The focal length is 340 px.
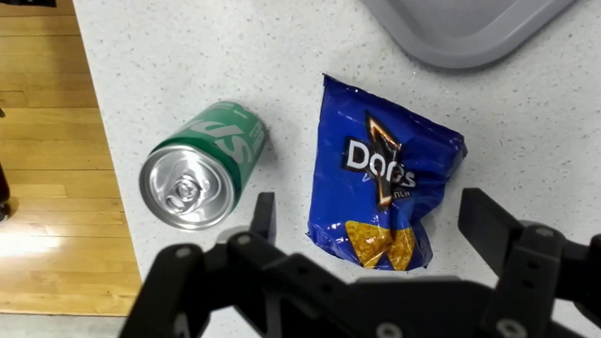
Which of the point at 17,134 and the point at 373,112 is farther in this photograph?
the point at 17,134

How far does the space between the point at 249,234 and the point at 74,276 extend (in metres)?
1.75

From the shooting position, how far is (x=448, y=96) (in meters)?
0.27

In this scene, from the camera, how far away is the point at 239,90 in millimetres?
273

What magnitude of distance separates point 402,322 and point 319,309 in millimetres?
19

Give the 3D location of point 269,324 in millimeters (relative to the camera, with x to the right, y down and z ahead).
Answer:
(-10, 47, 102)

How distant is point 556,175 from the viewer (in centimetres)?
28.5

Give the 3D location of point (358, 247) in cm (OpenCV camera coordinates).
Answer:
(4.1, 6.3, 26.1)

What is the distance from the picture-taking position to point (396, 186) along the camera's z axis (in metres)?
0.24

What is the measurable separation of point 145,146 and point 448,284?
27.3 cm

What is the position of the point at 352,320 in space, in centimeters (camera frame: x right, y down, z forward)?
(1.0, 3.3, 7.2)

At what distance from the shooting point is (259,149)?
25.7 cm

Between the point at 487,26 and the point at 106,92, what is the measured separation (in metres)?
0.30

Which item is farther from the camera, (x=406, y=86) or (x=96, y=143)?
(x=96, y=143)

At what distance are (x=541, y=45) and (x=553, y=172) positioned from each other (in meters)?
0.10

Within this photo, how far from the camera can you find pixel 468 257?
31.9 cm

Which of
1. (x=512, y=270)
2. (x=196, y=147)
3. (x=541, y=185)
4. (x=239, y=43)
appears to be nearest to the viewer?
(x=512, y=270)

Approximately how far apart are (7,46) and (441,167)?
4.739 ft

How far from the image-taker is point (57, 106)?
1204mm

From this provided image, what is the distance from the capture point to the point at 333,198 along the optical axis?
10.48 inches

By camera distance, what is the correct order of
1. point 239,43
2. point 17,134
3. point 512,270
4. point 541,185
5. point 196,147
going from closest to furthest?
1. point 512,270
2. point 196,147
3. point 239,43
4. point 541,185
5. point 17,134

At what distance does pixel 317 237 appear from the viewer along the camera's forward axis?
284 millimetres

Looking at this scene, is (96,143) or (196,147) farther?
(96,143)
